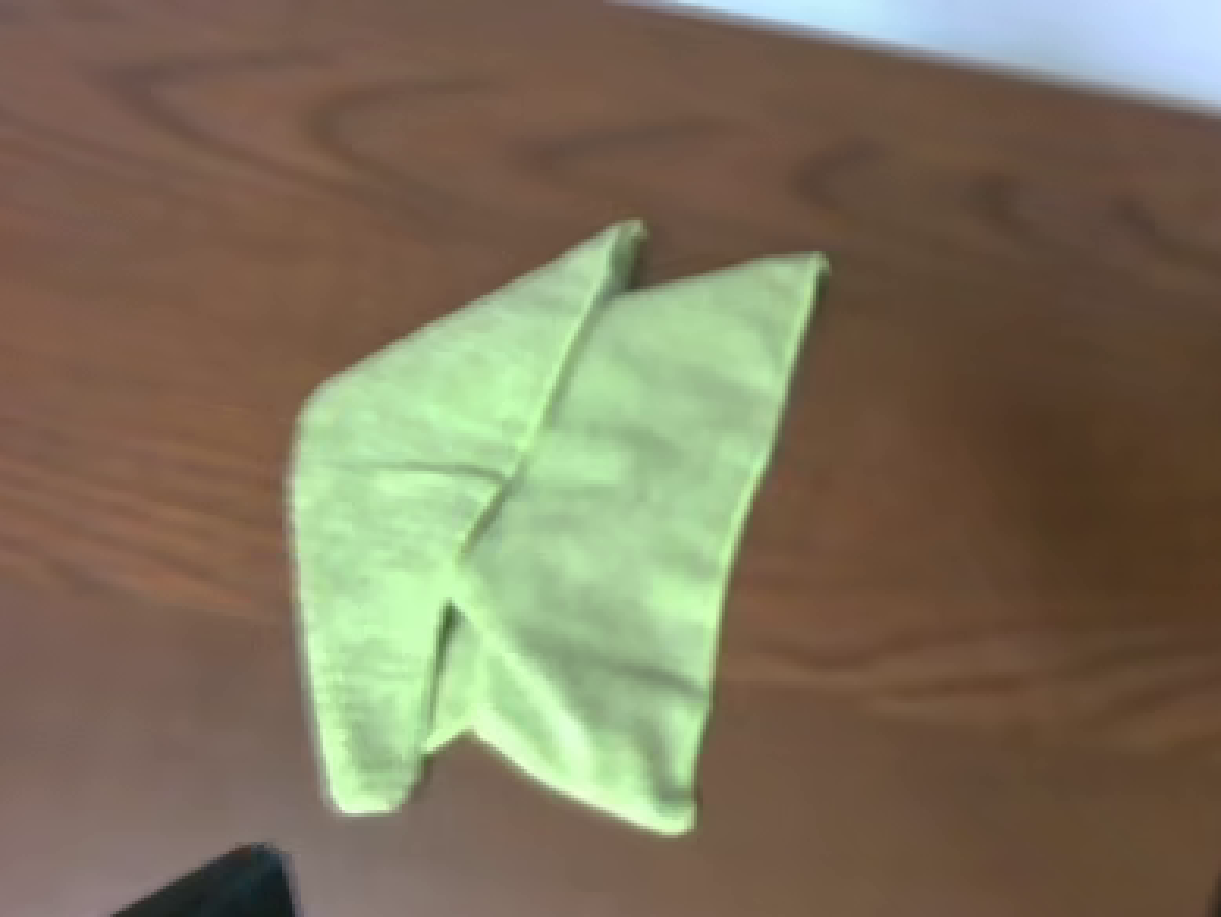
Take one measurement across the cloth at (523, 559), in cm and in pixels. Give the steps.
True size ≈ 22.8 cm
Edge pixels: (491, 744), (577, 249)
Size in the image = sqrt((577 - 491)^2 + (744 - 249)^2) = 502 px
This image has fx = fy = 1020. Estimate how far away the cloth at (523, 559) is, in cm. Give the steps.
Distance = focal length * true size / size in the image = 1020 * 22.8 / 502 = 46.3 cm
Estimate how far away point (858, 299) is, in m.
0.501
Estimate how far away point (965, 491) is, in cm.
47.8
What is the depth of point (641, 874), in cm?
41.9
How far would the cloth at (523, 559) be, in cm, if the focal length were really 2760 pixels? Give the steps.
Distance = focal length * true size / size in the image = 2760 * 22.8 / 502 = 125.4 cm
